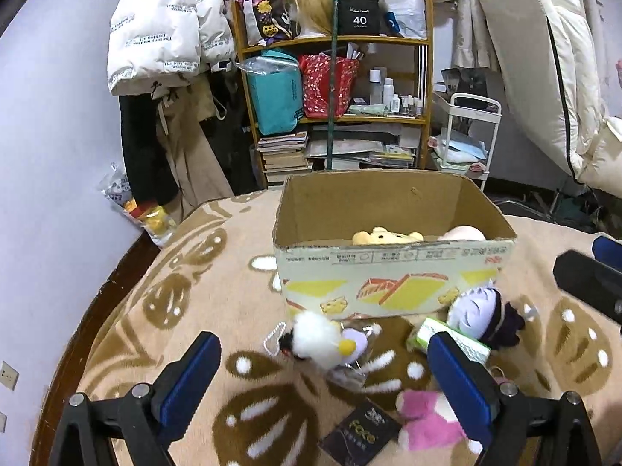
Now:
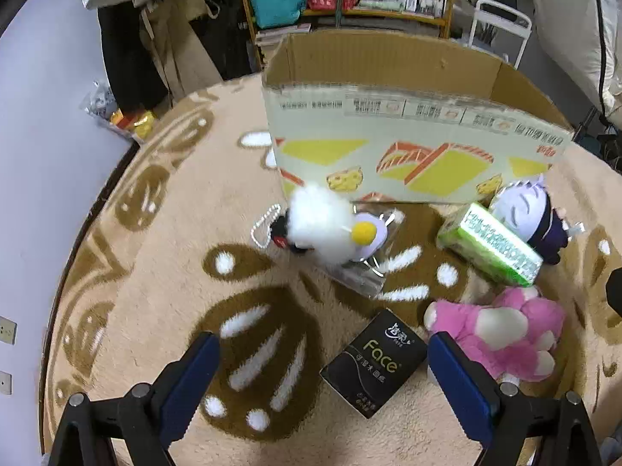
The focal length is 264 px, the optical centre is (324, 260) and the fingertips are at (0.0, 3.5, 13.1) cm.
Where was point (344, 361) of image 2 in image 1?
[335, 436]
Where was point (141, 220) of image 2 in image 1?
[166, 320]
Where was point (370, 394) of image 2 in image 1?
[355, 458]
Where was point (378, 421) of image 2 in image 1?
out of view
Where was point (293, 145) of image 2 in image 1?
[296, 284]
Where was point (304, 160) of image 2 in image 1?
[304, 293]
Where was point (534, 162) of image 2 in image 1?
[483, 271]
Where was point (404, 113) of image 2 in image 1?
[373, 260]
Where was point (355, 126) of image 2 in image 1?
[339, 271]
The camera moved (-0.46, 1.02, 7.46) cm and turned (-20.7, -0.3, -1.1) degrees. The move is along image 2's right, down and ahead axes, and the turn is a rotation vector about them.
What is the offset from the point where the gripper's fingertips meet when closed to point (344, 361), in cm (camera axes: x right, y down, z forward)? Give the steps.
Same point in image 1: (335, 436)
Lens distortion: too large to triangulate
Depth by eye ~ 16.2 cm
Right of the camera ~ 1.3 cm
Down from the camera ~ 6.6 cm
From the fingertips = (right, down, depth) - fingertips = (1.3, 6.6, 16.2) - (0.0, 3.5, 13.1) = (1.3, 3.1, 3.1) cm
Between the fingers? no
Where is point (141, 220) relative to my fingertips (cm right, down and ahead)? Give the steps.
Same point in image 1: (166, 320)
Lens distortion: too large to triangulate
Depth by eye ~ 25.8 cm
Right of the camera ~ -22.0 cm
Down from the camera ~ -4.8 cm
From the fingertips = (right, down, depth) - fingertips = (-22.0, -4.8, 25.8) - (0.0, 3.5, 13.1) = (-22.0, -8.3, 12.7) cm
Between the fingers? no
